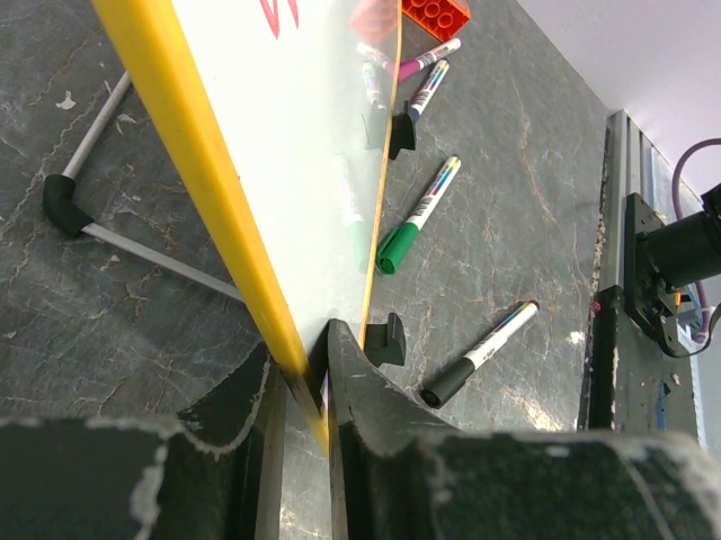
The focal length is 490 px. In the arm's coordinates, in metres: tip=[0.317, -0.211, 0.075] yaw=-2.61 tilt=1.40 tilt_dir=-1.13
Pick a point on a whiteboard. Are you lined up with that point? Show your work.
Whiteboard: at (290, 78)
Spot straight below the gripper: (306, 332)
Error right in the image ≈ -0.040 m
Error up in the image ≈ 0.018 m
Image right, in the arm's axes = (cos(yaw), sin(yaw)) = (cos(-2.61), sin(-2.61)) = (-0.862, -0.507)
Image up, in the arm's axes = (-sin(yaw), cos(yaw)) = (0.507, -0.862)
Move = error right × image right + error up × image up = -0.040 × (-0.862, -0.507) + 0.018 × (0.507, -0.862) = (0.044, 0.005) m
Target = tip + move = (0.317, -0.211) + (0.044, 0.005) = (0.361, -0.206) m
Distance to move = √(0.044² + 0.005²) = 0.044 m
Lined up (within 0.02 m)? 0.044 ≥ 0.02, so no
